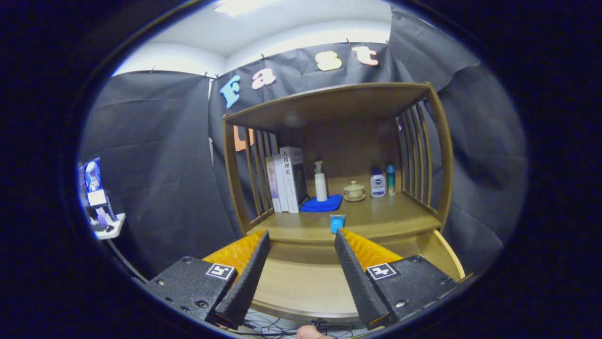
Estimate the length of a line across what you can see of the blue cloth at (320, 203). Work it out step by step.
Actual size ≈ 15.0 cm
Edge pixels: (301, 206), (341, 201)
Size in the image = √((341 - 301)² + (206 - 201)²) = 40 px
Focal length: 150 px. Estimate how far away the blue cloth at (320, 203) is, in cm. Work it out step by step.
Distance from the camera = focal length × actual size / size in the image = 150 × 15.0 / 40 = 56.2 cm
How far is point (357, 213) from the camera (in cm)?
45.9
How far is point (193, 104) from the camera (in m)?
0.921
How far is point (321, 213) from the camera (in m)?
0.504
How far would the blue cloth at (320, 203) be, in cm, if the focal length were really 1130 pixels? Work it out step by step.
Distance from the camera = focal length × actual size / size in the image = 1130 × 15.0 / 40 = 423.8 cm
